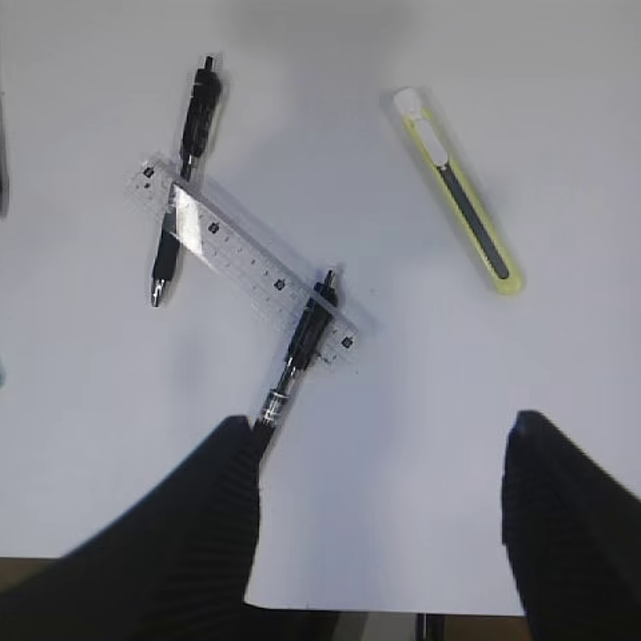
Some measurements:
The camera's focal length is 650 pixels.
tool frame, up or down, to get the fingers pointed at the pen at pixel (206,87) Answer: up
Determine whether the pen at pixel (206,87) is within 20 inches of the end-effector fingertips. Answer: yes
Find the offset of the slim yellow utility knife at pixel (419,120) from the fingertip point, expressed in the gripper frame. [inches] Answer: 1.2 inches to the right, 0.5 inches up and 10.5 inches forward
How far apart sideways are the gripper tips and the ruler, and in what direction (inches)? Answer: 3.4 inches to the left
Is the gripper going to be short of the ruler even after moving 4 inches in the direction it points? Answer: yes
